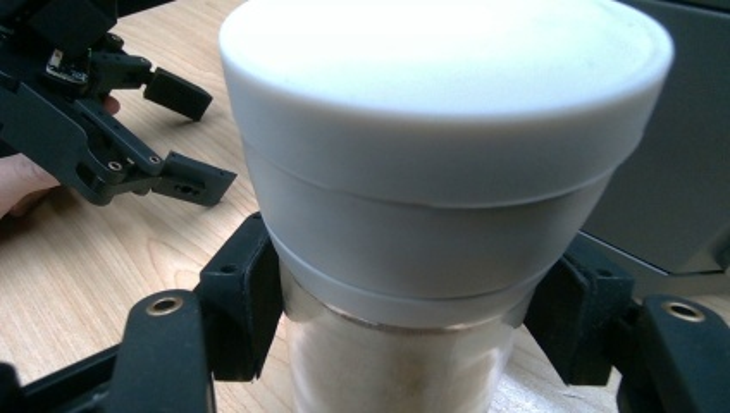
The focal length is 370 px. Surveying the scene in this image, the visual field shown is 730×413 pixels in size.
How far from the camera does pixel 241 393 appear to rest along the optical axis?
11.2cm

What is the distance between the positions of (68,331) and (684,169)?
0.651ft

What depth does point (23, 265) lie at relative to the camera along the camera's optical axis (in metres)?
0.16

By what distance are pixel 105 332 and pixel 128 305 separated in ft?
0.04

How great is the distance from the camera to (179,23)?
35.1 cm

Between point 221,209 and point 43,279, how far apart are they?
7.4cm

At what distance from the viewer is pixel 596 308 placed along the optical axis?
6.4cm

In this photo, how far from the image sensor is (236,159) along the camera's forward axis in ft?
0.69

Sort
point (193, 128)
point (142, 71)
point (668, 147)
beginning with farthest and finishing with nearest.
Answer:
point (193, 128) > point (142, 71) > point (668, 147)

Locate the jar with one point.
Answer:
(431, 214)

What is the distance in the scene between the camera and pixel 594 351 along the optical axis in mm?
66

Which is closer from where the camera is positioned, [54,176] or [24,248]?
[54,176]

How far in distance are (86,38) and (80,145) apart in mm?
45

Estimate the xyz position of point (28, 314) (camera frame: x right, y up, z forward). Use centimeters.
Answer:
(-12.7, -4.1, 14.1)

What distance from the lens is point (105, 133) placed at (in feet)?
0.46

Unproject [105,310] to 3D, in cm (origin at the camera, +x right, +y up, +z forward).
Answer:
(-9.8, -3.9, 14.0)

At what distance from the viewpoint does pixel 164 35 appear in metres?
0.33

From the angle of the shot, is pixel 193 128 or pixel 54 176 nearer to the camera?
pixel 54 176
